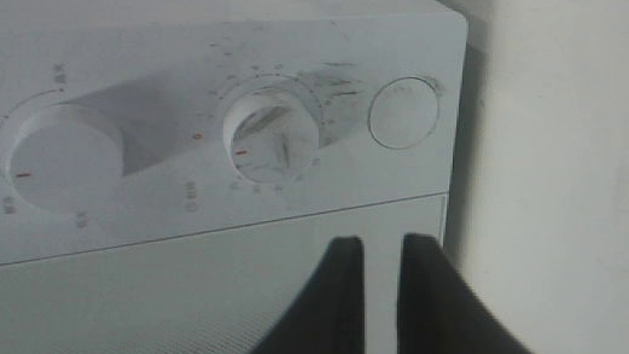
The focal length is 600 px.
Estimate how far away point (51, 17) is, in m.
0.222
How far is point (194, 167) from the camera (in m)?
0.249
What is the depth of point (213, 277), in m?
0.274
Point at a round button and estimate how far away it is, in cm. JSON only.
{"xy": [405, 111], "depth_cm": 27.7}
